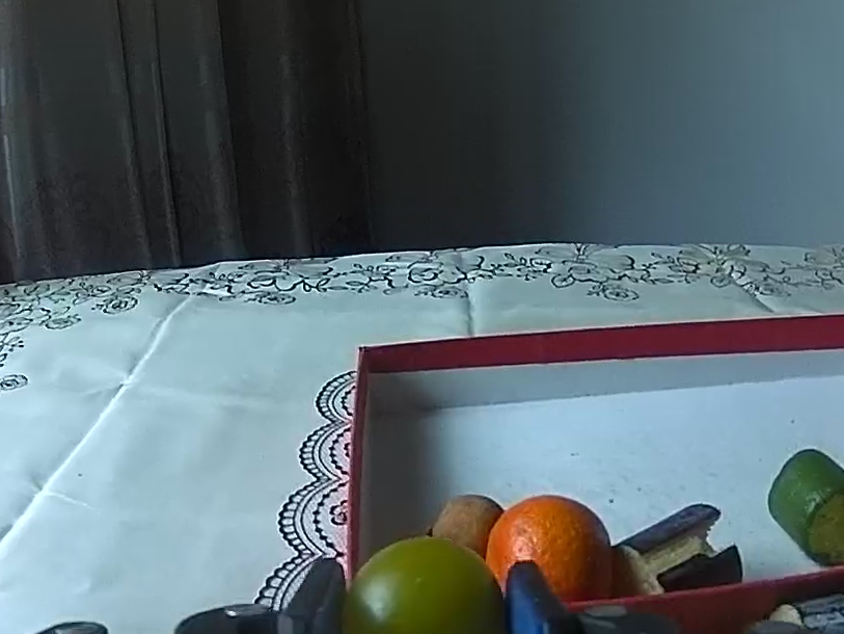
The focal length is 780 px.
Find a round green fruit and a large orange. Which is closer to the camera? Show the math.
Round green fruit: pixel (426, 605), depth: about 12.8 cm
Large orange: pixel (557, 535), depth: about 21.5 cm
Compare the depths: 12.8 < 21.5
Closer: round green fruit
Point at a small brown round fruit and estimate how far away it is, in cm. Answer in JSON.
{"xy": [471, 511], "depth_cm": 25.8}
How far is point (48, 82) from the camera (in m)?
0.698
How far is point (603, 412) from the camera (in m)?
0.361
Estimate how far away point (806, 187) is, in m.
1.019
